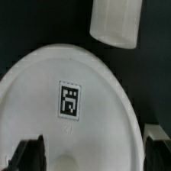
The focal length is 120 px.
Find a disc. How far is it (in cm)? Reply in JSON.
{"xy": [46, 84], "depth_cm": 13.9}
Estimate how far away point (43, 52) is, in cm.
12.3
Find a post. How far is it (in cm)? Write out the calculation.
Position in the image: (116, 21)
Endpoints: (91, 19), (138, 25)
Span in pixels = sqrt((138 - 91)**2 + (25 - 19)**2) = 47 px
Real span ~ 4.1 cm
Distance from the camera = focal length * real span / span in pixels = 120 * 4.1 / 47 = 10.5 cm
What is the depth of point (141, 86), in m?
0.149
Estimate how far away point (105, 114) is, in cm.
14.7
